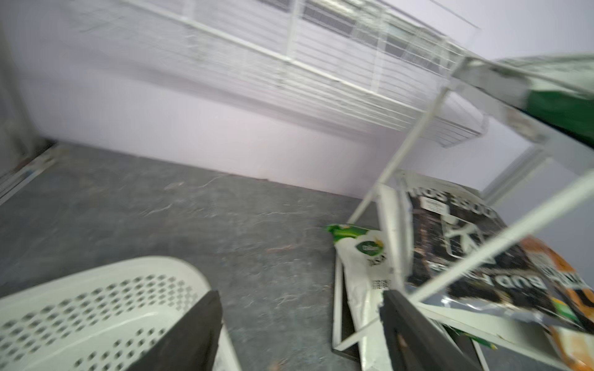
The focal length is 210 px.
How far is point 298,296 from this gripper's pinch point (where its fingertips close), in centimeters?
29.5

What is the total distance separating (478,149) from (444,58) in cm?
32.3

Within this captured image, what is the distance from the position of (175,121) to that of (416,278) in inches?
19.43

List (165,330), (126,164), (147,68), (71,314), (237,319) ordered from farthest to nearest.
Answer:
(126,164) → (147,68) → (237,319) → (165,330) → (71,314)

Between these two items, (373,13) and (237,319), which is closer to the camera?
(237,319)

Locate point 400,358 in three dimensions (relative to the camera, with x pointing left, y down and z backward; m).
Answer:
(-0.039, 0.063, -0.080)

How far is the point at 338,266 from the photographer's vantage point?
1.354ft

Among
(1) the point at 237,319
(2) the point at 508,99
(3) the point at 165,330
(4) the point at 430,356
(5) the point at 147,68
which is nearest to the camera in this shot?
(4) the point at 430,356

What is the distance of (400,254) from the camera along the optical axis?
0.259m

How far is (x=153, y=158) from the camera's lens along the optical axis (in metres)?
0.470

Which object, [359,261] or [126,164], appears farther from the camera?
[126,164]

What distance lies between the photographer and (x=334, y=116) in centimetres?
48.3

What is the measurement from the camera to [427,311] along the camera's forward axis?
0.711ft

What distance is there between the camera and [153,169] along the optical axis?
449mm

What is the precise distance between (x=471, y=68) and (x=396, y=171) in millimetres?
167

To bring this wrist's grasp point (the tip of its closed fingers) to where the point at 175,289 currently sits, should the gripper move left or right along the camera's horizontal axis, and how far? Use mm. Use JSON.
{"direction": "left", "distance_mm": 154}

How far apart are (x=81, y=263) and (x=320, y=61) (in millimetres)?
488

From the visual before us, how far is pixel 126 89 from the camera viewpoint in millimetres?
394

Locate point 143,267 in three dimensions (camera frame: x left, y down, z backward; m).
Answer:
(0.177, 0.090, -0.237)

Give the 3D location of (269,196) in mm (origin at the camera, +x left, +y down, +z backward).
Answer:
(73, 31, -505)

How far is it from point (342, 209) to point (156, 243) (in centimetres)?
41.7

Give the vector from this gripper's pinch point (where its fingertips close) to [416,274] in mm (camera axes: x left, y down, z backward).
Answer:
(-129, 44, -135)

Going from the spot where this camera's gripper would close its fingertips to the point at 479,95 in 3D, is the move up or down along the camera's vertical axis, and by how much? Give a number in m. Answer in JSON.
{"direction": "up", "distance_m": 0.133}

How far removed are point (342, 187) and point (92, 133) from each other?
58.9 centimetres

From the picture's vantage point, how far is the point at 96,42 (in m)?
0.351

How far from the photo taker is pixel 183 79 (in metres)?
0.399
